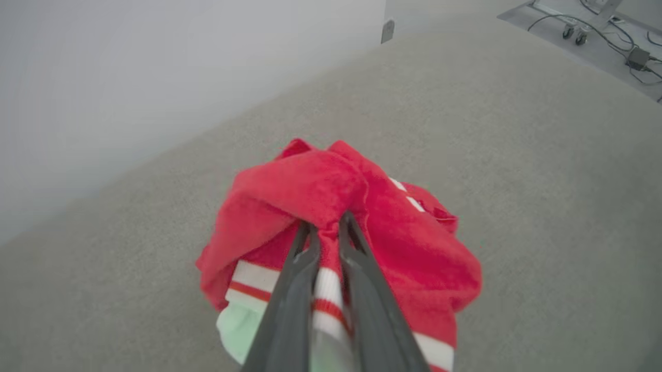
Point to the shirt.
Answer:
[414,242]

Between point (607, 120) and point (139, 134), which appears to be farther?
point (139, 134)

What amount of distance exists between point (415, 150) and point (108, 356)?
0.37 m

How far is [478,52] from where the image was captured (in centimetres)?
44.9

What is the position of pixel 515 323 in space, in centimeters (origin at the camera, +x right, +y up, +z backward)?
(16.3, -12.8, -21.7)

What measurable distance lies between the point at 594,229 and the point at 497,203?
106 millimetres

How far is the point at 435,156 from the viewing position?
30.9 cm

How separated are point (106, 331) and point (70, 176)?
0.32m

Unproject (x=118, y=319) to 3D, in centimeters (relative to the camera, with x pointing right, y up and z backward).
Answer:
(-19.8, -13.2, -22.7)

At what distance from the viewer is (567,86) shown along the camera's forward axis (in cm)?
38.7

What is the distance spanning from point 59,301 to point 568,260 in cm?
51.4

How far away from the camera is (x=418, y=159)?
30.7cm

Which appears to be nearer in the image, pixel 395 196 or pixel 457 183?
pixel 395 196

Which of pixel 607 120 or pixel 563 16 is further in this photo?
pixel 563 16

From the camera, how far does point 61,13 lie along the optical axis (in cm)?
27.7

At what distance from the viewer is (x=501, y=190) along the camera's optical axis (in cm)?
28.1

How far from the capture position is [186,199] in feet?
0.98

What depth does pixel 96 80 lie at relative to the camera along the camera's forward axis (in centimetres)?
34.3
